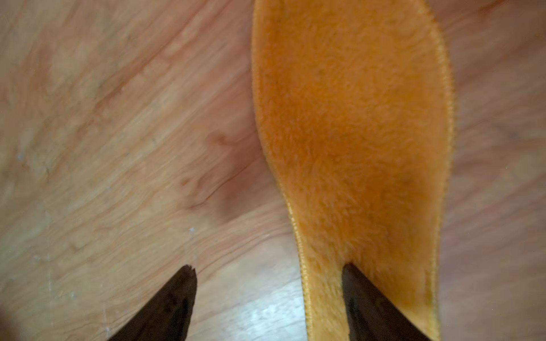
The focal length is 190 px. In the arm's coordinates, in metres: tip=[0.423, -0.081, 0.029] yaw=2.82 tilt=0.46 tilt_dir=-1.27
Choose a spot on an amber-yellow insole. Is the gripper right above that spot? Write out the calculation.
Amber-yellow insole: pixel (351, 82)
Going straight down, the gripper lands at: (274, 260)
Error right in the image ≈ 0.035 m
Error up in the image ≈ 0.085 m
Image right, in the arm's axes = (cos(yaw), sin(yaw)) = (cos(2.82), sin(2.82)) = (-0.949, 0.316)
Image up, in the arm's axes = (-sin(yaw), cos(yaw)) = (-0.316, -0.949)
Move = error right × image right + error up × image up = 0.035 × (-0.949, 0.316) + 0.085 × (-0.316, -0.949) = (-0.060, -0.070) m
Goal = tip + move = (0.423, -0.081) + (-0.060, -0.070) = (0.363, -0.151) m
Distance to move = √((-0.060)² + (-0.070)²) = 0.092 m
Lined up (within 0.02 m)? 0.092 ≥ 0.02, so no
